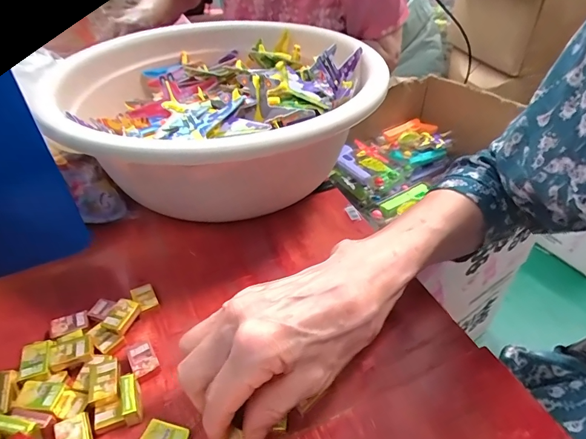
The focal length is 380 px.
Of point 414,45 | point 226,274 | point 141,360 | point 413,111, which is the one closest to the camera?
point 141,360

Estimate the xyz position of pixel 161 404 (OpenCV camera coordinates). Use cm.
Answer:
(-8.3, 11.7, 23.9)

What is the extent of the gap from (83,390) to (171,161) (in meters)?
0.16

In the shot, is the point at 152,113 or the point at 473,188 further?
the point at 152,113

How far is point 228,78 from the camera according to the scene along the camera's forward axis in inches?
15.63

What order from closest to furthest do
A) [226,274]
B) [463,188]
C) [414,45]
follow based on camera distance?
[463,188], [226,274], [414,45]

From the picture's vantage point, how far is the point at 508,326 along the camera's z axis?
1.08 metres

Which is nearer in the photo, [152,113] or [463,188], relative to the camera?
[463,188]

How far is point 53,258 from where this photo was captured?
0.32m

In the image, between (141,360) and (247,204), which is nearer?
(141,360)

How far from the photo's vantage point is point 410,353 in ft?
0.87

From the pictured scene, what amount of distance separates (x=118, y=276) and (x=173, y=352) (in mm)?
98

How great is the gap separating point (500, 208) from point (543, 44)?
179.8 centimetres

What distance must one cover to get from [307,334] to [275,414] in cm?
5.4

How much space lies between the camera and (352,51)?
0.39 meters

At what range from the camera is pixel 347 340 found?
199 mm

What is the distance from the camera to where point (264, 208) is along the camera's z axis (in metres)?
0.35

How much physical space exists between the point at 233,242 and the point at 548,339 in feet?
3.57

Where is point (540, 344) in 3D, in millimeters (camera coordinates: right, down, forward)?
(685, 348, 1050)

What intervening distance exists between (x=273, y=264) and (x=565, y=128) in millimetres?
226

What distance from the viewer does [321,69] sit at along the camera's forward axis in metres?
0.38

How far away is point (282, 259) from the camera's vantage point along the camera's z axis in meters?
0.33

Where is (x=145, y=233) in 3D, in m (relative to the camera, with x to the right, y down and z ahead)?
(-0.139, 0.013, 0.356)
